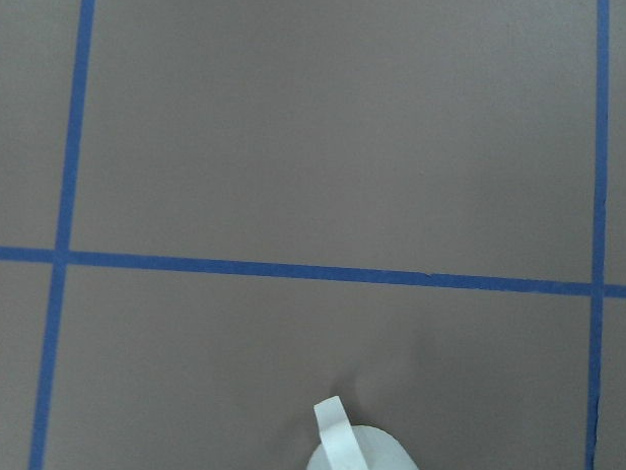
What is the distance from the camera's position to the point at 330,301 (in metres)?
0.348

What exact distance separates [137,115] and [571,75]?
33.7 centimetres

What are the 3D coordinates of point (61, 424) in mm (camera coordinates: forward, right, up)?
(330, -177, -133)

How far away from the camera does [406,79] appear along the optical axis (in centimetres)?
36.4

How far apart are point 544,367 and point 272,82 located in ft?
0.976

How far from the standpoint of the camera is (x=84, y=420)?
331mm

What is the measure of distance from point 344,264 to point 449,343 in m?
0.099

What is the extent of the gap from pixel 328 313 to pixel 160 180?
15.7 cm

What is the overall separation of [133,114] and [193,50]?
66mm

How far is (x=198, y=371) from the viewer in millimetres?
339

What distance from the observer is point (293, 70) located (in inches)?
14.12

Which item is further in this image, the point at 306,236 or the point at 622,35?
the point at 622,35

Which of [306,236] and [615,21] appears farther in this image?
[615,21]

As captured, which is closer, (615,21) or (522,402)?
(522,402)

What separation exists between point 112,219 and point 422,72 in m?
0.258

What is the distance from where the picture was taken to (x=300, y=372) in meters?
0.343

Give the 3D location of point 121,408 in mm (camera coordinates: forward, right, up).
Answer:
(333, -136, -123)

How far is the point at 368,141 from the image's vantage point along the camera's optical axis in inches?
14.12

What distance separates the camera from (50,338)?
1.093 feet

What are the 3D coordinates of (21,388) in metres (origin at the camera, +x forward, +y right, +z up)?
(0.329, -0.204, -0.108)

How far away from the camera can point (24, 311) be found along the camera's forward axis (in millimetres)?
333
